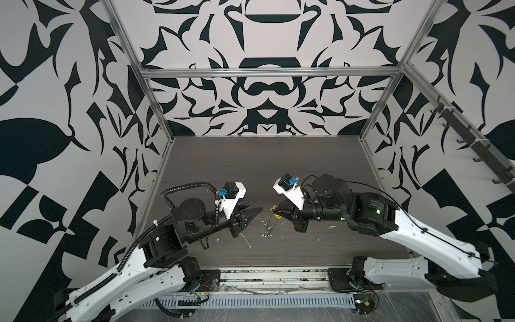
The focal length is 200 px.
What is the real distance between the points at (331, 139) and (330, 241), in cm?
64.0
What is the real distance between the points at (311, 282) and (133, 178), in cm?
86.8
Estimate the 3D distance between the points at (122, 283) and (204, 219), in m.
0.206
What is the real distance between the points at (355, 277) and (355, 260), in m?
0.053
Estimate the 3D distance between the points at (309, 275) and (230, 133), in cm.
84.9
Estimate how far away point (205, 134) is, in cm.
126.6
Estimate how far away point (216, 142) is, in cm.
122.1
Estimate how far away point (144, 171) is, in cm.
100.6
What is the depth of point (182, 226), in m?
0.432
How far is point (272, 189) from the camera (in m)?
0.519
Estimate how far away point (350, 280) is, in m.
0.724
